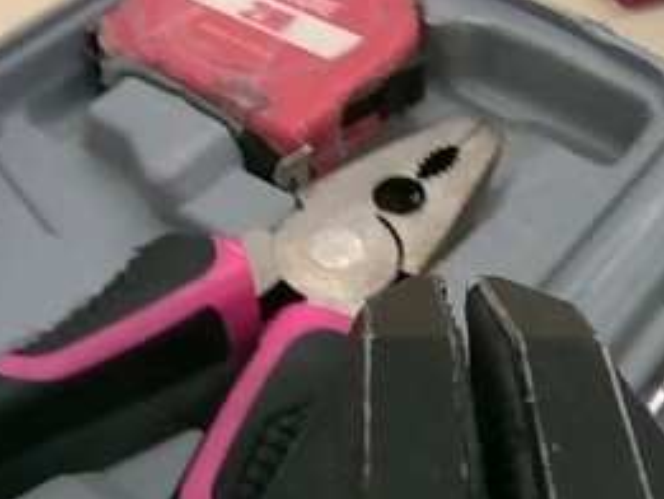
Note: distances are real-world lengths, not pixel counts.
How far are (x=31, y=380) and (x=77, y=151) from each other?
68mm

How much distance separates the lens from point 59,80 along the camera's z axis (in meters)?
0.207

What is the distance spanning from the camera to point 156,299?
0.486ft

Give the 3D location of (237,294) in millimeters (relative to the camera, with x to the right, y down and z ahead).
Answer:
(-14, 7, 151)

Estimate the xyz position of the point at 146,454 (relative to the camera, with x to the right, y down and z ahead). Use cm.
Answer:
(-2.8, 3.2, 15.5)

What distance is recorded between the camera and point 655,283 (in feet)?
0.475

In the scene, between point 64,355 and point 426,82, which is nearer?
point 64,355

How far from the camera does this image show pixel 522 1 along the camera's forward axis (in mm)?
198

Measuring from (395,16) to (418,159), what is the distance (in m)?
0.038

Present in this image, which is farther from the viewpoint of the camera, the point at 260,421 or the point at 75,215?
the point at 75,215

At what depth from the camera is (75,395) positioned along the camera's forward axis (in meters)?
0.143

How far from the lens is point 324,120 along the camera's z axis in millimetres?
179

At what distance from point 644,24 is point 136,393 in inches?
6.05

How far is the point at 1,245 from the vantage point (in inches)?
7.28

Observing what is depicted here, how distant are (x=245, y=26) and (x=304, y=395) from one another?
0.087 meters

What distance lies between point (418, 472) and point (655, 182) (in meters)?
0.114

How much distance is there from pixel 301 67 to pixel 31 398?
3.15 inches

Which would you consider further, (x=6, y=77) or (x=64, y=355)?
(x=6, y=77)

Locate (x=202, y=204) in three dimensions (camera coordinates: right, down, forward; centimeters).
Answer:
(-2.2, -0.7, 17.6)

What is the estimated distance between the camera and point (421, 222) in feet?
0.532

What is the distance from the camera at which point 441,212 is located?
6.45 inches
